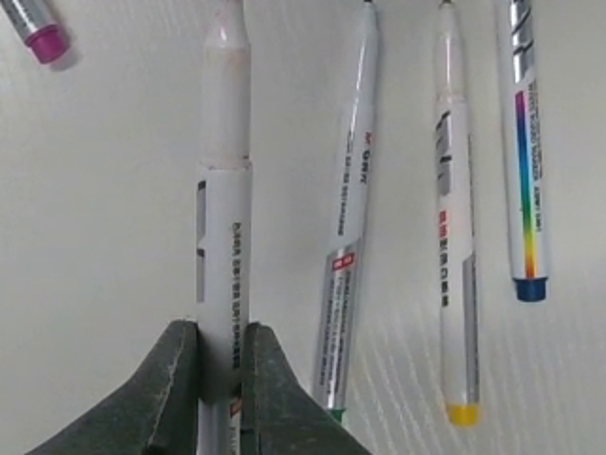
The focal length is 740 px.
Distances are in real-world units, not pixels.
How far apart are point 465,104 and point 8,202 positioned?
5.49 inches

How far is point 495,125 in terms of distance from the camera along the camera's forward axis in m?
0.232

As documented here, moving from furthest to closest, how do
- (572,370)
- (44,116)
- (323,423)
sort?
(572,370) → (44,116) → (323,423)

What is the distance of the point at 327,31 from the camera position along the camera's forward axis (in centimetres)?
22.2

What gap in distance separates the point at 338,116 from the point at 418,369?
3.28 inches

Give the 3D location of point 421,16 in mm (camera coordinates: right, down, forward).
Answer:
(35, -63, 226)

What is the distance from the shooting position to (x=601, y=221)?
240 mm

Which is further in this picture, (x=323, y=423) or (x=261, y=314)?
(x=261, y=314)

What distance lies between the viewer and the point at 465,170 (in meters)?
0.226

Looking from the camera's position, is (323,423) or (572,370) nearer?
(323,423)

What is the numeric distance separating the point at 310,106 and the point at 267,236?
41mm

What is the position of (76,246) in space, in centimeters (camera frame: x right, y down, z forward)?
(-6.8, 0.6, 21.8)

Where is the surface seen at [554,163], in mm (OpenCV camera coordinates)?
(78, -20, 236)

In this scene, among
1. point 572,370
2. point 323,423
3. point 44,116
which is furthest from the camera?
point 572,370

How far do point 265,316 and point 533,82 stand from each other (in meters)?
0.108

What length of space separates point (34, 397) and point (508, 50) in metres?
0.178

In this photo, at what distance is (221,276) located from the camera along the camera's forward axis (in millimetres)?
133

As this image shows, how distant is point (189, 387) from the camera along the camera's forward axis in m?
0.128

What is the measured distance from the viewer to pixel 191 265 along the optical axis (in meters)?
0.223

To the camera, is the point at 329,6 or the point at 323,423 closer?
the point at 323,423

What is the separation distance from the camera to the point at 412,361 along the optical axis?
0.236m

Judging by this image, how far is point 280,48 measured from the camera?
221 mm

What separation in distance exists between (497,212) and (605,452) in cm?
9.0
